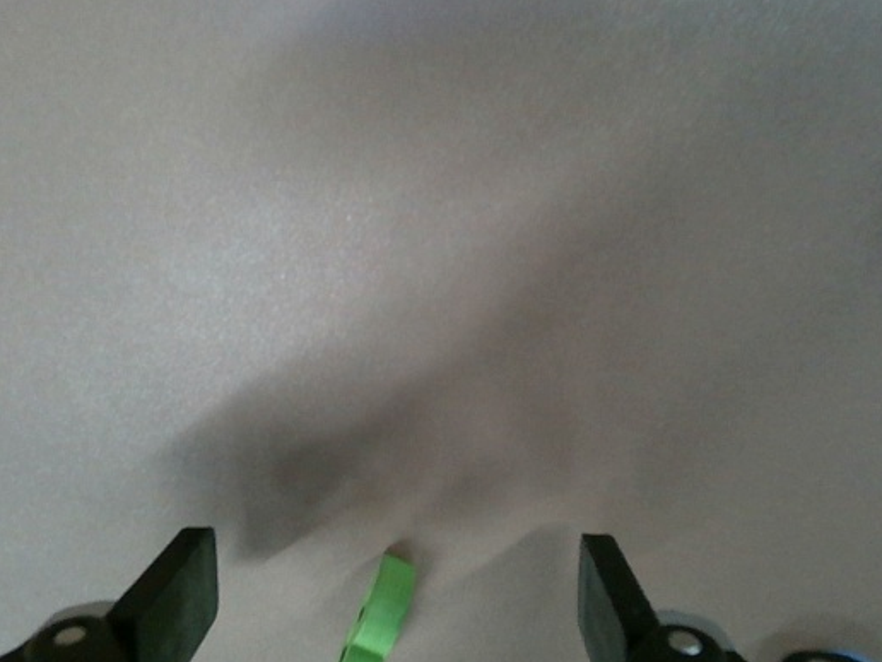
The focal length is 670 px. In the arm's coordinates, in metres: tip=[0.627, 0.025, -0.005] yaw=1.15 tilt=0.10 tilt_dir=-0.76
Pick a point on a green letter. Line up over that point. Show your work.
Green letter: pixel (375, 633)
Going straight down, the gripper lands at: (397, 569)
Gap right in the picture ≈ -0.003 m
Gap up in the picture ≈ -0.003 m
Picture right, in the arm's axes = (cos(yaw), sin(yaw)) = (cos(1.15), sin(1.15)) = (0.408, 0.913)
Picture up, in the arm's axes = (-sin(yaw), cos(yaw)) = (-0.913, 0.408)
Move = gap right × picture right + gap up × picture up = -0.003 × (0.408, 0.913) + (-0.003) × (-0.913, 0.408) = (0.002, -0.004) m
Goal = tip + move = (0.627, 0.025) + (0.002, -0.004) = (0.629, 0.021) m
Length of the move = √(0.002² + (-0.004)²) = 0.004 m
Lined up already (within 0.02 m)? 0.004 < 0.02, so yes
